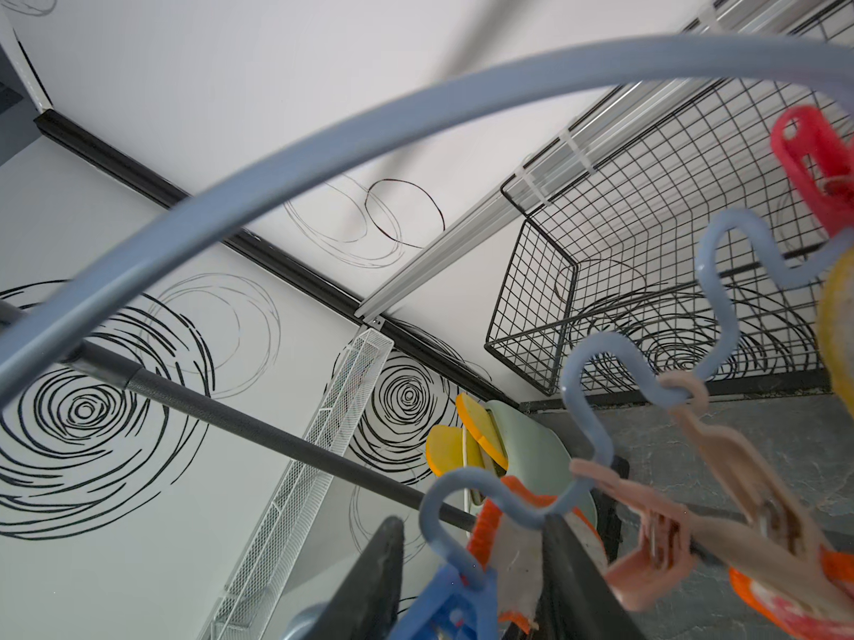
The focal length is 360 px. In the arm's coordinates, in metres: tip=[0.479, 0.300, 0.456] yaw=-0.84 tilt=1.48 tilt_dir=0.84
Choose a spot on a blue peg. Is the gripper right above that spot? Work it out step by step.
Blue peg: at (452, 604)
Where the gripper would land: (475, 522)
Gap right in the image ≈ -0.014 m
Gap up in the image ≈ -0.013 m
Image right, in the arm's axes = (cos(yaw), sin(yaw)) = (cos(-0.84), sin(-0.84)) = (0.667, -0.745)
Image up, in the arm's axes = (-sin(yaw), cos(yaw)) = (0.745, 0.667)
Move = gap right × image right + gap up × image up = -0.014 × (0.667, -0.745) + (-0.013) × (0.745, 0.667) = (-0.019, 0.002) m
Target = tip + move = (0.479, 0.300) + (-0.019, 0.002) = (0.460, 0.302) m
Length of the move = √((-0.019)² + 0.002²) = 0.019 m
Lined up (within 0.02 m)? 0.019 < 0.02, so yes
